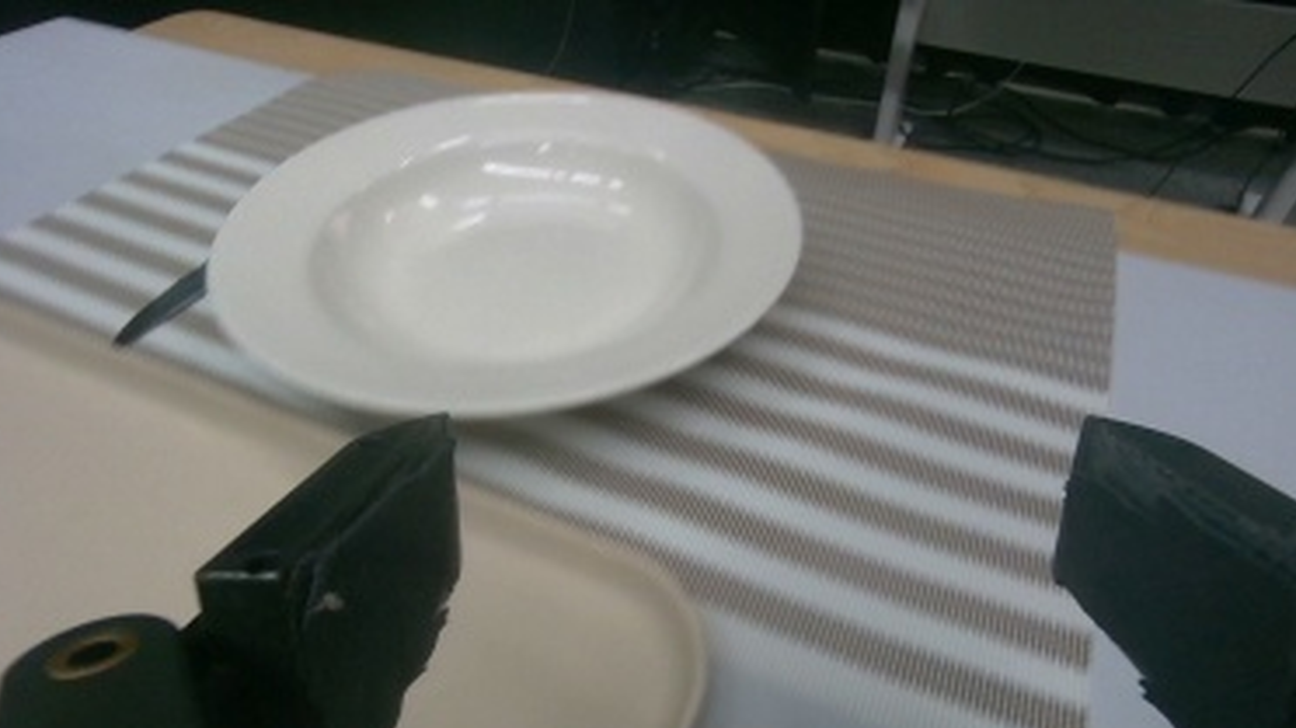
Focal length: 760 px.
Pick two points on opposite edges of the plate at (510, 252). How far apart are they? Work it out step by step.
Actual span ≈ 20.4 cm
Opposite edges: (214, 256), (796, 256)
Span in pixels = 796 - 214 = 582 px
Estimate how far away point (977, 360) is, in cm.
28.1
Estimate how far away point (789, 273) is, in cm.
25.9
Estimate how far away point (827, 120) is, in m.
1.828
